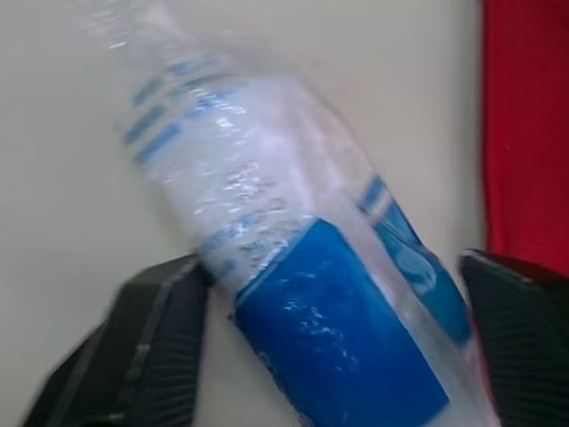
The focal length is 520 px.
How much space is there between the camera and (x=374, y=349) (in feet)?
0.294

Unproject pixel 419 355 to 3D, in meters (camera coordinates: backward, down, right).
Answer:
(-0.091, 0.025, 0.024)

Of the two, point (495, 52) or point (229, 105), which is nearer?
point (229, 105)

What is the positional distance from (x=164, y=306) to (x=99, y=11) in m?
0.081

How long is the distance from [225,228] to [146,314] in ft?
0.081

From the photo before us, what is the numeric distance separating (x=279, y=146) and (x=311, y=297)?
0.028 m

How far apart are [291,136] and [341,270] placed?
0.089 ft

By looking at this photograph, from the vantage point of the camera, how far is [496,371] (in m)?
0.087

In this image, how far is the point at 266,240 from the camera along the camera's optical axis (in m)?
0.091

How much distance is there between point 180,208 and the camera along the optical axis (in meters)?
0.096

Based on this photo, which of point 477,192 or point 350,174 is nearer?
point 350,174

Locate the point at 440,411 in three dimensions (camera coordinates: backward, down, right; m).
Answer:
(-0.091, 0.036, 0.028)

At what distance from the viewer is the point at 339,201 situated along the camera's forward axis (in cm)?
9.7

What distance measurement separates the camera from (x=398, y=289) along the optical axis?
9.5 cm

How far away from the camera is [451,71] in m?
0.150

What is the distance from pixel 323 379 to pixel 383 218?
0.033 metres

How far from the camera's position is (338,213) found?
96 millimetres

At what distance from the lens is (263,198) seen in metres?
0.093

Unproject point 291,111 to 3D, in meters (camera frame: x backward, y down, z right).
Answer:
(-0.101, -0.020, 0.001)

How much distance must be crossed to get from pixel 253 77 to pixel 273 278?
40 mm
